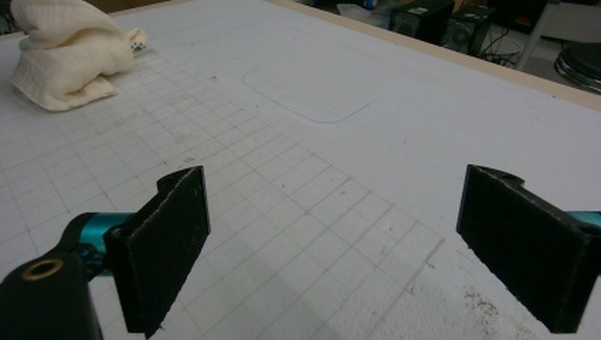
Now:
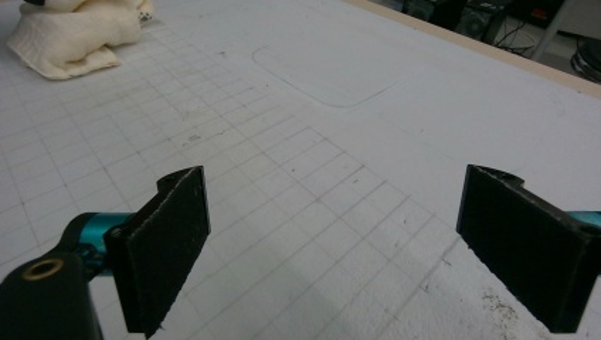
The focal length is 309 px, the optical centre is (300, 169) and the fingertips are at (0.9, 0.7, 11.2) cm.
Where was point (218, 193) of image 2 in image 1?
[213, 211]
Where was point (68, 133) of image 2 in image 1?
[70, 162]
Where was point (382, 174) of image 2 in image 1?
[367, 185]
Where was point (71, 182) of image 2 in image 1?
[73, 207]
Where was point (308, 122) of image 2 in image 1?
[296, 139]
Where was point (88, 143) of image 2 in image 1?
[89, 170]
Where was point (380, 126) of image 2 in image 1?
[365, 139]
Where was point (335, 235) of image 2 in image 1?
[324, 245]
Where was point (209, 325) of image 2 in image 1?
[206, 335]
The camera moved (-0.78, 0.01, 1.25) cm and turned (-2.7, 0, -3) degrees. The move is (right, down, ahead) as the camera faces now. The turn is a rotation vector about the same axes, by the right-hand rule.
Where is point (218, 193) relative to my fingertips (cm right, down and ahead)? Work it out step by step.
In image 1: (213, 211)
Lens distortion: small
Without the rotation = (213, 211) rotated by (2.7, 0, 3) degrees = (212, 192)
Disparity in x = 212 − 218 = -6 px, too small to triangulate
Depth by eye ≈ 20.1 cm
Right of the camera = (x − centre x) × depth / focal length = (218 − 300) × 20.1 / 309 = -5.3 cm
Down from the camera = (y − centre y) × depth / focal length = (193 − 169) × 20.1 / 309 = 1.6 cm
Offset = (right, down, depth) − fingertips = (-5.3, 1.6, 20.1) − (0.9, 0.7, 11.2) = (-6.2, 0.9, 8.9) cm
Would closing now pinch that exact spot? no
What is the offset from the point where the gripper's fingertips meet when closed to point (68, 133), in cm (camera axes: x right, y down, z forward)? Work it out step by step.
In image 1: (70, 162)
Lens distortion: small
Without the rotation = (70, 162) rotated by (2.7, 0, 3) degrees = (70, 135)
Disparity in x = 70 − 68 = 2 px, too small to triangulate
Depth by eye ≈ 23.6 cm
Right of the camera ≈ -17.9 cm
Down from the camera ≈ -2.8 cm
Offset = (right, down, depth) − fingertips = (-17.9, -2.8, 23.6) − (0.9, 0.7, 11.2) = (-18.8, -3.5, 12.4) cm
Would closing now pinch that exact spot? no
